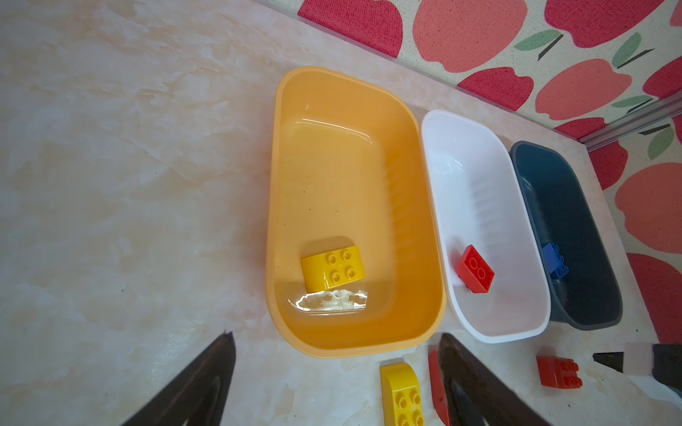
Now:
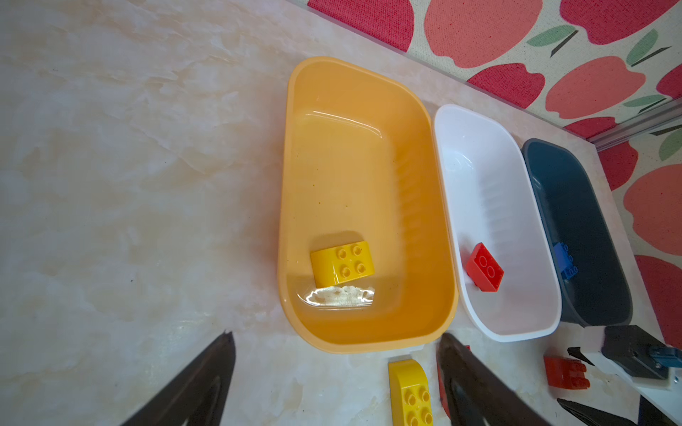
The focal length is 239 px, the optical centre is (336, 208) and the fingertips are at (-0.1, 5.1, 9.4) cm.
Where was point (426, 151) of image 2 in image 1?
[414, 156]
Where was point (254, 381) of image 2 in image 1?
[245, 388]
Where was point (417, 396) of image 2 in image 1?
[408, 399]
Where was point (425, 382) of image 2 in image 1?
[416, 384]
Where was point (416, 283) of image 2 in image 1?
[407, 287]
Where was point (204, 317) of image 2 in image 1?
[195, 325]
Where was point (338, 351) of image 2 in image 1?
[329, 356]
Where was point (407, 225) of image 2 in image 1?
[397, 229]
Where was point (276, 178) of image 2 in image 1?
[266, 185]
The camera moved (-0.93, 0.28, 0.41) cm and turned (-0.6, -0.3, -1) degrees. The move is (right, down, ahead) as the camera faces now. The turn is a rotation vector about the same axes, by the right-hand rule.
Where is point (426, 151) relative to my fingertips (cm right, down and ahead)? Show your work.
In image 1: (414, 156)
Lens distortion: small
Without the rotation = (414, 156) rotated by (0.6, 0.3, 1) degrees = (416, 155)
Shift in x = 416 - 426 = -10 px
Pixels from centre = 416 - 336 = 80 px
Depth = (focal length · move right - pixels from centre · move ahead) / shift = (239 · (-0.93) - 80 · 0.41) / (-10) = (-222.27 - 32.8) / (-10) = -255.07 / (-10) = 25.5 cm
Right of the camera ≈ 9.7 cm
Down from the camera ≈ -5.7 cm
From the fingertips = (right, down, depth) - fingertips = (9.7, -5.7, 25.5) - (-0.1, 5.1, 9.4) = (9.8, -10.8, 16.1) cm
Between the fingers? no
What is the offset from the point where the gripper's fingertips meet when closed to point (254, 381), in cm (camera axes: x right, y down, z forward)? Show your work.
In image 1: (245, 388)
Lens distortion: small
Without the rotation = (245, 388) rotated by (0.6, 0.3, 1) degrees = (244, 382)
Shift in x = 244 - 254 = -10 px
Pixels from centre = 244 - 336 = -92 px
Depth = (focal length · move right - pixels from centre · move ahead) / shift = (239 · (-0.93) - (-92) · 0.41) / (-10) = (-222.27 - (-37.72)) / (-10) = -184.55 / (-10) = 18.5 cm
Right of the camera ≈ -6.3 cm
Down from the camera ≈ 12.6 cm
From the fingertips = (right, down, depth) - fingertips = (-6.3, 12.6, 18.5) - (-0.1, 5.1, 9.4) = (-6.2, 7.5, 9.1) cm
Between the fingers? no
